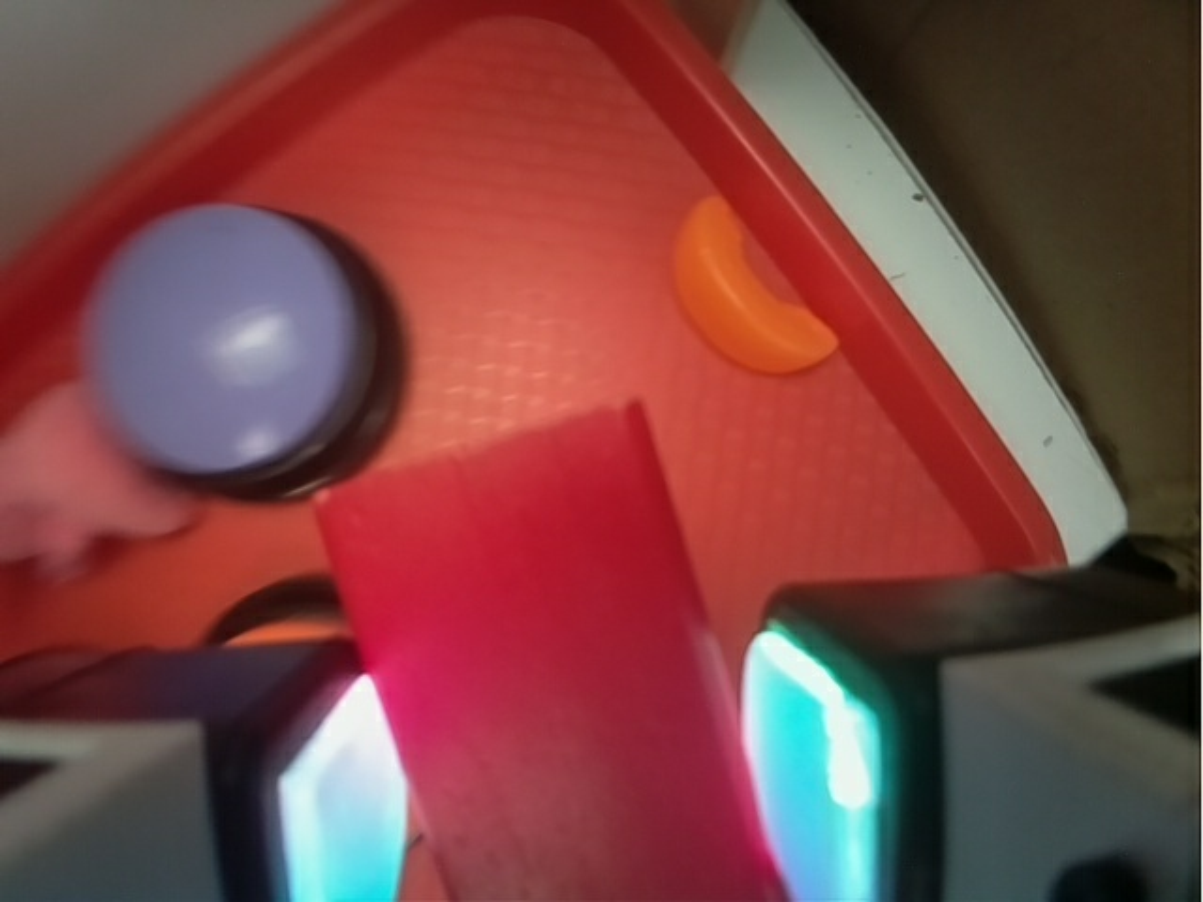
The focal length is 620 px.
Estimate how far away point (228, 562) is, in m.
0.181
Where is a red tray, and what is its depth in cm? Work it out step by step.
Position in the image: (515, 151)
Opposite edges: (146, 150), (993, 433)
Size in pixels = √((993 - 146)² + (433 - 150)²) = 893 px
Physical size ≈ 26.8 cm
Depth = focal length · physical size / size in pixels = 620 · 26.8 / 893 = 18.6 cm
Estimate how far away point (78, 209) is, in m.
0.177
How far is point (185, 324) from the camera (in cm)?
14.9
